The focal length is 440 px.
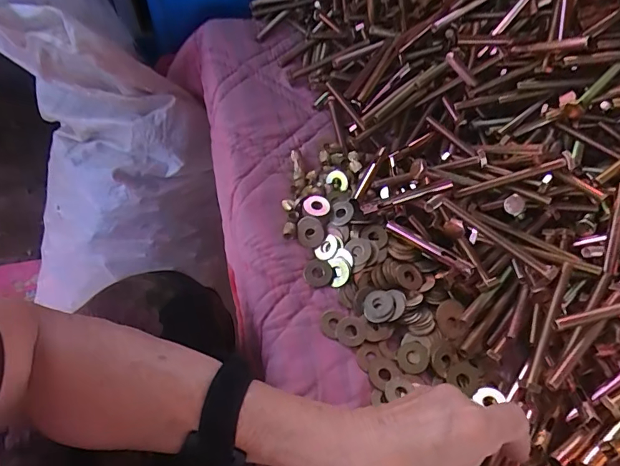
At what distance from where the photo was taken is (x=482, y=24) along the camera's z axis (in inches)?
18.96

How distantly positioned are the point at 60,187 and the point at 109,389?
0.547m

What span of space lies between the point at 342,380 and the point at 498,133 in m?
0.300

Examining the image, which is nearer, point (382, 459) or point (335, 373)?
point (382, 459)

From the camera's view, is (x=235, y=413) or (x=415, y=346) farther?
(x=415, y=346)

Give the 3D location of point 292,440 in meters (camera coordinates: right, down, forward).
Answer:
(-0.010, 0.112, 0.239)

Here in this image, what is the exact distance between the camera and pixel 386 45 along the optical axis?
0.480 metres

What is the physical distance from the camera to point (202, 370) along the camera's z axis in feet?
0.878

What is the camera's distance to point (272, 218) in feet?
1.345

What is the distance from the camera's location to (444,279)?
0.374 m

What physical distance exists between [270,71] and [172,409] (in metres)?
0.398

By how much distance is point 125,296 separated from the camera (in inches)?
12.85

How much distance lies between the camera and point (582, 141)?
0.431 metres

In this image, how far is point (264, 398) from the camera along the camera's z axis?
0.836 ft

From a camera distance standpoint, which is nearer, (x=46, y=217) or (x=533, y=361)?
(x=533, y=361)

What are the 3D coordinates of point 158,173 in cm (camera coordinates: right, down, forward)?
(-22.3, -8.8, 64.7)

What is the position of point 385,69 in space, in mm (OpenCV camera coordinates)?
(82, -178, 479)

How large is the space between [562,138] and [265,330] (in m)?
0.365

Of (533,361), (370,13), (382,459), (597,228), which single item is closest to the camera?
(382,459)

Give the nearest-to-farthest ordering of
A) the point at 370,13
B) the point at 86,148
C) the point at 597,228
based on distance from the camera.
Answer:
the point at 597,228 < the point at 370,13 < the point at 86,148

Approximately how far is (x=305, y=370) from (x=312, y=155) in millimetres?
223

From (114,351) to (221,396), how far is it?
0.227ft

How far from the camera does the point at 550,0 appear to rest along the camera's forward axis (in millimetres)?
445
